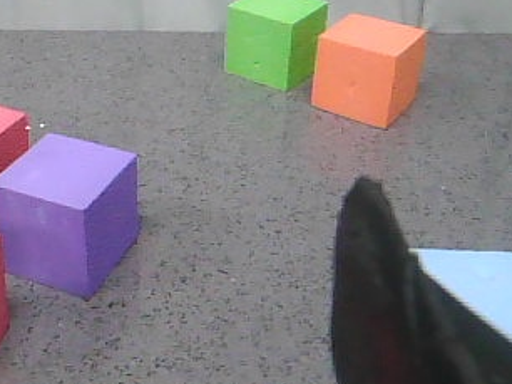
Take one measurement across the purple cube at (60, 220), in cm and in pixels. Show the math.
Real span ≈ 8.3 cm
Endpoints: (45, 284), (81, 141)
Span in the image = √((81 − 45)² + (284 − 141)²) = 147 px
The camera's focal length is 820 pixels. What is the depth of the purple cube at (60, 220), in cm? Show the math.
Distance from the camera = focal length × real span / span in the image = 820 × 8.3 / 147 = 46.3 cm
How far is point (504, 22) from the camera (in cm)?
76.5
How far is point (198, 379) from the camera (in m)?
0.403
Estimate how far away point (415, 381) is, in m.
0.089
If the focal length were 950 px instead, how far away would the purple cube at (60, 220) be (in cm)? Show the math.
Distance from the camera = focal length × real span / span in the image = 950 × 8.3 / 147 = 53.6 cm
